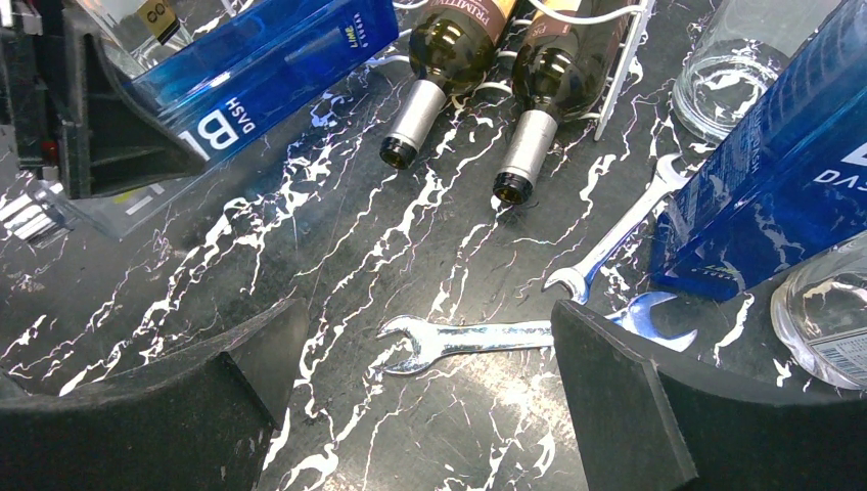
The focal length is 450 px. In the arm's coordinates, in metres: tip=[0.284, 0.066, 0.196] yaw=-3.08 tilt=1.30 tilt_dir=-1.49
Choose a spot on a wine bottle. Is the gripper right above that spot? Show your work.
Wine bottle: pixel (456, 35)
Where the gripper would land: (445, 382)
Error right in the picture ≈ 0.017 m
Error up in the picture ≈ 0.253 m
Picture right, in the arm's axes = (cos(yaw), sin(yaw)) = (cos(-3.08), sin(-3.08)) = (-0.998, -0.062)
Picture up, in the arm's axes = (-sin(yaw), cos(yaw)) = (0.062, -0.998)
Move = error right · picture right + error up · picture up = 0.017 · (-0.998, -0.062) + 0.253 · (0.062, -0.998) = (-0.001, -0.254) m
Goal = tip + move = (0.284, 0.066) + (-0.001, -0.254) = (0.283, -0.188) m
Length of the move = √((-0.001)² + (-0.254)²) = 0.254 m
Lined up (within 0.02 m)? 0.254 ≥ 0.02, so no
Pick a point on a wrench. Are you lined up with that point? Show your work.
Wrench: pixel (576, 275)
Where the gripper would land: (445, 382)
Error right in the picture ≈ 0.101 m
Error up in the picture ≈ 0.076 m
Picture right, in the arm's axes = (cos(yaw), sin(yaw)) = (cos(-3.08), sin(-3.08)) = (-0.998, -0.062)
Picture up, in the arm's axes = (-sin(yaw), cos(yaw)) = (0.062, -0.998)
Move = error right · picture right + error up · picture up = 0.101 · (-0.998, -0.062) + 0.076 · (0.062, -0.998) = (-0.096, -0.082) m
Goal = tip + move = (0.284, 0.066) + (-0.096, -0.082) = (0.188, -0.016) m
Length of the move = √((-0.096)² + (-0.082)²) = 0.126 m
Lined up (within 0.02 m)? 0.126 ≥ 0.02, so no
